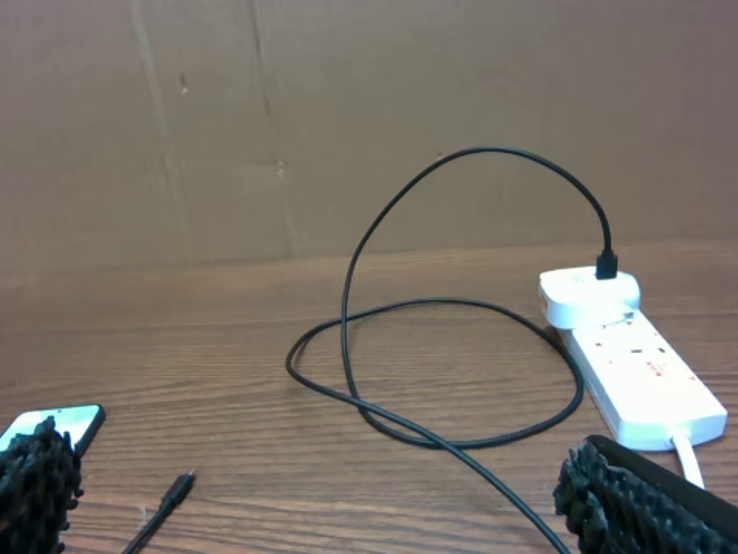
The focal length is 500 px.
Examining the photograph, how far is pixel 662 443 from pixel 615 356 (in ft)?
0.222

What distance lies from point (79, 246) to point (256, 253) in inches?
10.06

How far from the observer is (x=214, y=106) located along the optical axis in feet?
1.903

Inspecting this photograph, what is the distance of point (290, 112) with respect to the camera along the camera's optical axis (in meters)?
0.576

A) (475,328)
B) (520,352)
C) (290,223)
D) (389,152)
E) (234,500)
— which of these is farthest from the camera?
(290,223)

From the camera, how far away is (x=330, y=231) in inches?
24.87

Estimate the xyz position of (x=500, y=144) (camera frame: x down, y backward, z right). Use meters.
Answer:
(-0.148, -0.573, 0.146)

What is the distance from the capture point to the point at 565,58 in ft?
1.747

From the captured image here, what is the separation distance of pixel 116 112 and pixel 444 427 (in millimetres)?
530

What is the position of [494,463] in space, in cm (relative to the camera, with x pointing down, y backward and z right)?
(11.8, -32.3, 7.8)

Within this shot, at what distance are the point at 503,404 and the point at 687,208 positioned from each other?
1.235 ft

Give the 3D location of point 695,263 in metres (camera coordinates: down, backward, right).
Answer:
(-0.014, -0.535, 0.332)

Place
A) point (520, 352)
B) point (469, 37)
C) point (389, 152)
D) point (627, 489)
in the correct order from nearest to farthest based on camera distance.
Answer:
point (627, 489) < point (520, 352) < point (469, 37) < point (389, 152)

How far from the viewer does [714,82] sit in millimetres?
532

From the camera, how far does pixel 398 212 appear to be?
61.5cm

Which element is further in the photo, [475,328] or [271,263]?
[271,263]

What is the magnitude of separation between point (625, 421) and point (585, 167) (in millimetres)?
344

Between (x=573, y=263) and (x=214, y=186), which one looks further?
(x=214, y=186)

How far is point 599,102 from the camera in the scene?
1.797ft

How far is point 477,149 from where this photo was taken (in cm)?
57.0

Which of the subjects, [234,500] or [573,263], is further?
[573,263]

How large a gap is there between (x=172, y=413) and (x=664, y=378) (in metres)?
0.356

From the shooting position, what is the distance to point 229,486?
1.054 ft
